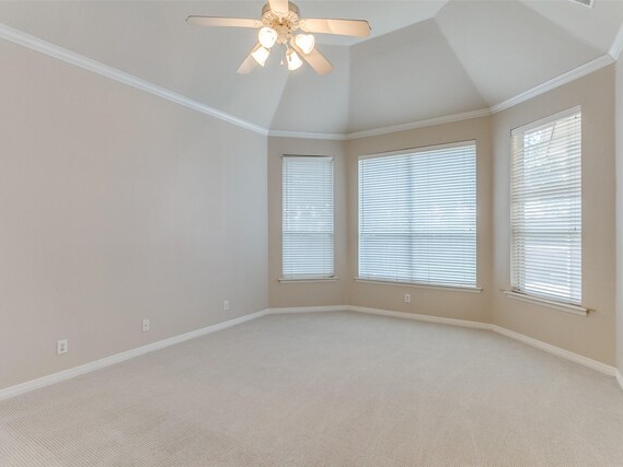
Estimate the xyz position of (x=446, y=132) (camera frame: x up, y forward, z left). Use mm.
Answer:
(1365, 5020, -1823)

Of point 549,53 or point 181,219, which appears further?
point 181,219

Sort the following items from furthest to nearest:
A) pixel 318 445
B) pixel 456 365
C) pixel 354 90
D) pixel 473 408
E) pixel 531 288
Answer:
pixel 354 90 > pixel 531 288 > pixel 456 365 > pixel 473 408 > pixel 318 445

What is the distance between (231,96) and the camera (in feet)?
15.0

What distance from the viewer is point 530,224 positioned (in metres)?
4.16

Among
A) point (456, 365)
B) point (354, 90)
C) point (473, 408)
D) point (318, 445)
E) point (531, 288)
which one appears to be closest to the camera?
point (318, 445)

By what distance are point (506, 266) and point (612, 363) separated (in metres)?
1.46

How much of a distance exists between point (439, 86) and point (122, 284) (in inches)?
169

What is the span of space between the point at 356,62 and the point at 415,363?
3.53 metres

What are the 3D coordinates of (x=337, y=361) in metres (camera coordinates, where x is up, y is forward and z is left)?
(-1.25, 3.60, -0.25)

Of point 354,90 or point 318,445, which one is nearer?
point 318,445

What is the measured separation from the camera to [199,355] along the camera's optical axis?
3.75 metres

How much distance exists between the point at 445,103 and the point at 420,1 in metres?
1.53

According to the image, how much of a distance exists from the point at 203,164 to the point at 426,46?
2942 millimetres

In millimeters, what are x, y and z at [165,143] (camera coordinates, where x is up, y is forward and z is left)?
(1005, 4094, 1633)

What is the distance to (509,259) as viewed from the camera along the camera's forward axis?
4.44 metres

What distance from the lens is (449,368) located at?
3460 millimetres

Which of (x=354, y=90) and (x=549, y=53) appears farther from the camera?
(x=354, y=90)

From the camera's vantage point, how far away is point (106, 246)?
3.52 metres

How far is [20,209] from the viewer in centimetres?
289

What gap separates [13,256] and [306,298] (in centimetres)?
371

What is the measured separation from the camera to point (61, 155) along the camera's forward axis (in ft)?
10.4

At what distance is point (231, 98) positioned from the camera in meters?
4.60
